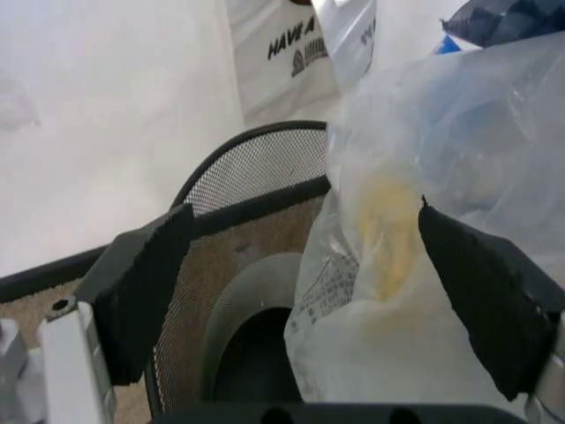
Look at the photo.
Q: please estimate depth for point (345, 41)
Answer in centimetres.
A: 38.4cm.
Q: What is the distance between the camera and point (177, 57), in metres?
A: 0.389m.
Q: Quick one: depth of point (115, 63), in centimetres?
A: 36.1cm.
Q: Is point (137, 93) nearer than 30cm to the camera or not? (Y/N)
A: N.
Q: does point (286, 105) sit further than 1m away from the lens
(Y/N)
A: N.
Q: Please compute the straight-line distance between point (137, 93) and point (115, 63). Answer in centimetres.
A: 4.1cm.
